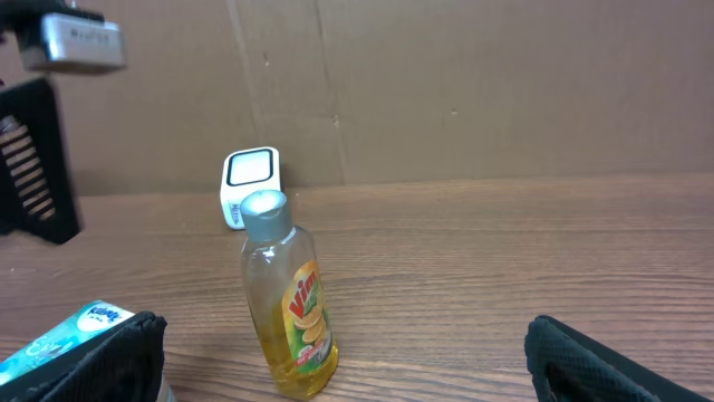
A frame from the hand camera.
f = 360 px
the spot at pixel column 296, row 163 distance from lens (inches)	26.2
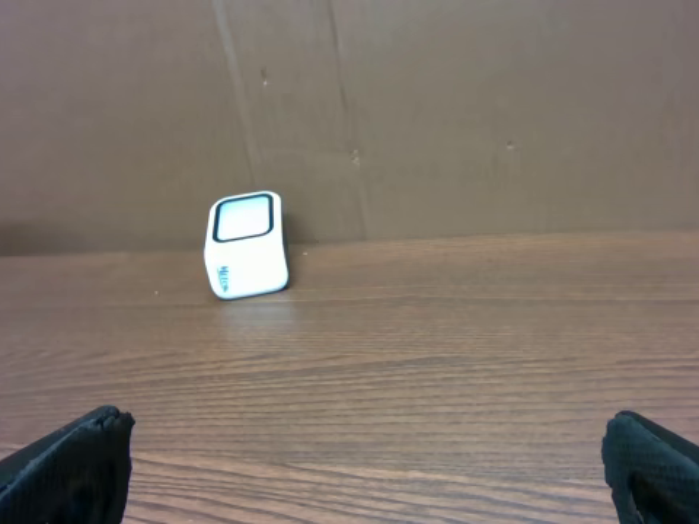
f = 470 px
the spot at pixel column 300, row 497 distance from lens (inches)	11.8
